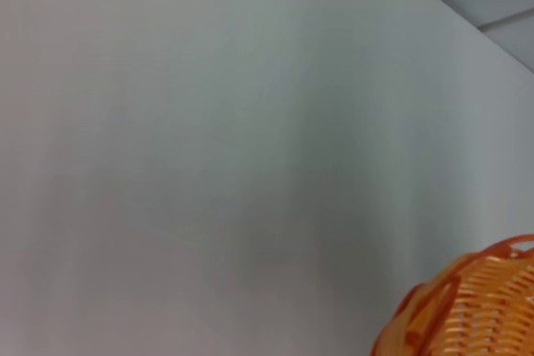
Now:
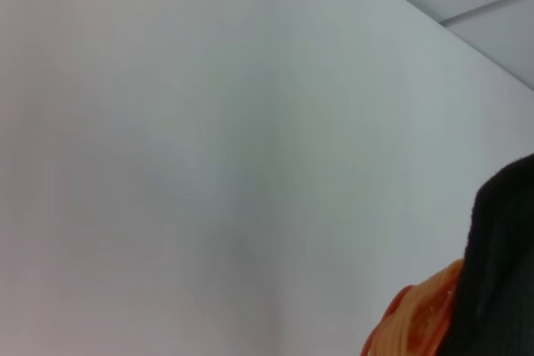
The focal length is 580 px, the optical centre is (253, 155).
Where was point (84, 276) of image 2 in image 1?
[141, 258]
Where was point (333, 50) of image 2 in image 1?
[376, 51]
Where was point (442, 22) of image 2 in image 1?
[479, 27]
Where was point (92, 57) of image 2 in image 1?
[153, 49]
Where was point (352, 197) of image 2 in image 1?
[391, 196]
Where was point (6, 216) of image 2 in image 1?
[72, 197]
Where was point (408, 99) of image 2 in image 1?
[446, 101]
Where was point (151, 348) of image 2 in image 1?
[201, 331]
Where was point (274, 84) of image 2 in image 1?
[319, 82]
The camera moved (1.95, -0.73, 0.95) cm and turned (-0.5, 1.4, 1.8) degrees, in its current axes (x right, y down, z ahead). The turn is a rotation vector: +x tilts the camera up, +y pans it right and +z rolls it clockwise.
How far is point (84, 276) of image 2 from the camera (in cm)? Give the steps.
In image 1: (141, 258)
Lens distortion: small
With the camera's turn undone = (141, 258) rotated by (0.5, -1.4, -1.8) degrees = (130, 257)
Shift in x = 130 - 84 = 46 px
Pixels from centre = 130 - 253 = -123 px
Depth = (focal length * move right - pixels from centre * move ahead) / shift = (580 * 1.95 - (-123) * 0.95) / 46 = (1131 - (-116.85)) / 46 = 1247.85 / 46 = 27.1 cm
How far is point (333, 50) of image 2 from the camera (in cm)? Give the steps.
In image 1: (376, 51)
Lens distortion: small
With the camera's turn undone = (376, 51) rotated by (0.5, -1.4, -1.8) degrees = (358, 43)
Shift in x = 358 - 333 = 25 px
Pixels from centre = 358 - 253 = 105 px
Depth = (focal length * move right - pixels from centre * move ahead) / shift = (580 * 1.95 - 105 * 0.95) / 25 = (1131 - 99.75) / 25 = 1031.25 / 25 = 41.2 cm
